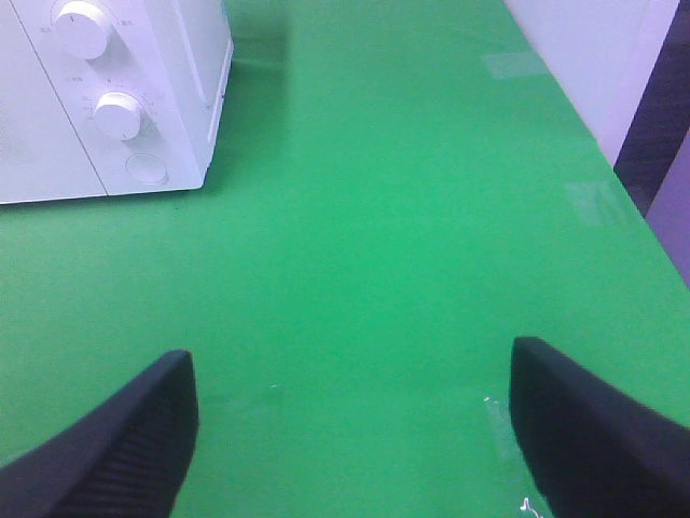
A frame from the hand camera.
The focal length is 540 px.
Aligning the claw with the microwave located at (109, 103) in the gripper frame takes 0.185 m to the left and 0.025 m up.
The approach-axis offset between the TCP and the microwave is 0.351 m.
